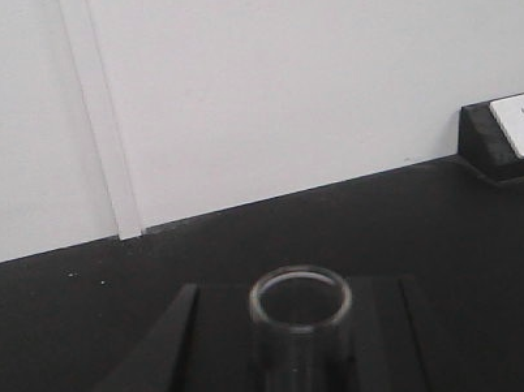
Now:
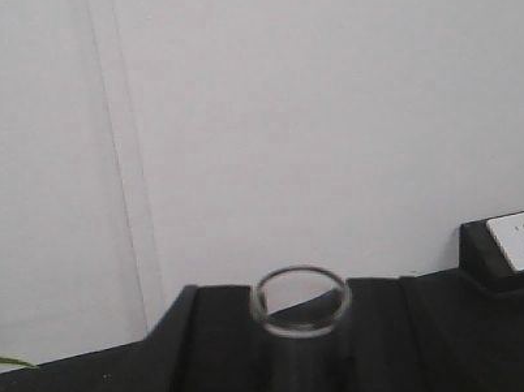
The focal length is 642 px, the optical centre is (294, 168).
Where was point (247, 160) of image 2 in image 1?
[220, 34]
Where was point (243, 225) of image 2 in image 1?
[218, 110]
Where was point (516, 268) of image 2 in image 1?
[521, 154]
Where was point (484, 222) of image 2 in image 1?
[487, 103]
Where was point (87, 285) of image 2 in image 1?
[44, 178]
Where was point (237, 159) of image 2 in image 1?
[209, 33]
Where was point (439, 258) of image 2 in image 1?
[437, 142]
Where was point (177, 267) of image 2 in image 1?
[148, 161]
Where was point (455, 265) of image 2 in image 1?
[453, 151]
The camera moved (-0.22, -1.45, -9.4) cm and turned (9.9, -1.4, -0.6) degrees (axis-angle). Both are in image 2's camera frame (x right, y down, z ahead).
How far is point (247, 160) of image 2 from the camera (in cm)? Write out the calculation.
In image 1: (220, 34)
Lens distortion: small
With the camera's turn undone = (220, 34) rotated by (-9.9, 1.4, 0.6) degrees = (238, 146)
Disparity in y = 146 - 160 = -14 px
Pixels from centre = 146 - 168 = -22 px
Depth = (focal length × move down - pixels from centre × move ahead) / disparity = (642 × (-1.45) - (-22) × (-9.4)) / (-14) = (-930.9 - 206.8) / (-14) = -1137.7 / (-14) = 81.3 cm
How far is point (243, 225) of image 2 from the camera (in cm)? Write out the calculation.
In image 1: (218, 110)
Lens distortion: small
With the camera's turn undone = (218, 110) rotated by (-9.9, 1.4, 0.6) degrees = (234, 221)
Disparity in x = 234 - 243 = -9 px, too small to triangulate
Depth by eye ≈ 82.4 cm
